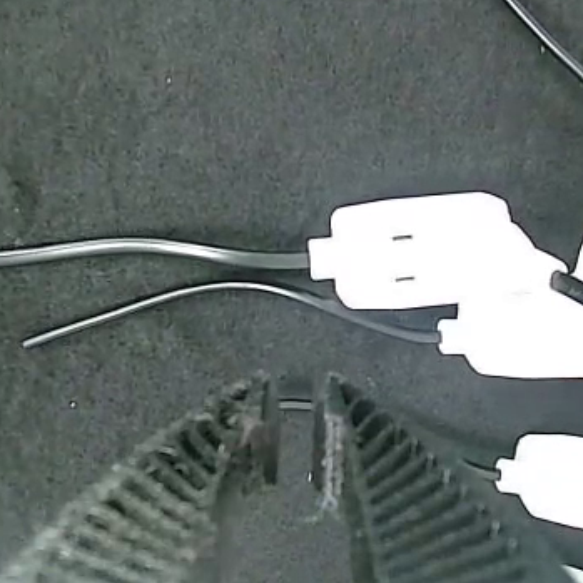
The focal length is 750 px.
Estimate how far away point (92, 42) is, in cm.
22.2
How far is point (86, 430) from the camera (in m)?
0.25
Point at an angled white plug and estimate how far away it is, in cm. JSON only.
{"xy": [528, 333], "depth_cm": 22.7}
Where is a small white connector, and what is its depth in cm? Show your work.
Location: (435, 249)
Endpoints: (309, 263), (530, 240)
Apparent span = √((530 - 309)² + (263 - 240)²) = 222 px
Actual span ≈ 6.5 cm
Depth = focal length · actual span / apparent span = 750 · 6.5 / 222 = 22.0 cm
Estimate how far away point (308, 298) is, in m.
0.24
